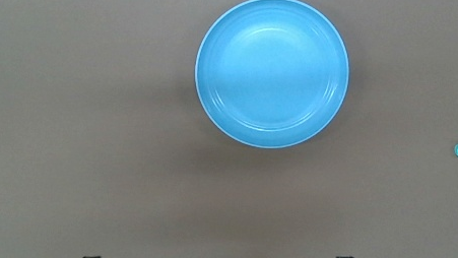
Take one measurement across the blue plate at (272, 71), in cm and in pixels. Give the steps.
Real size ≈ 19.7 cm
Opposite edges: (195, 72), (348, 72)
Size in pixels = 348 - 195 = 153 px
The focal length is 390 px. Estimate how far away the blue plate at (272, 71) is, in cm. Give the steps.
Depth = focal length × real size / size in pixels = 390 × 19.7 / 153 = 50.2 cm
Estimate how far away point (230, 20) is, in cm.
49.6
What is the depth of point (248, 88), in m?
0.527
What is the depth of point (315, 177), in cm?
56.9
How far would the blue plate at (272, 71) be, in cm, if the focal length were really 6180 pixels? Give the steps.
Depth = focal length × real size / size in pixels = 6180 × 19.7 / 153 = 795.7 cm
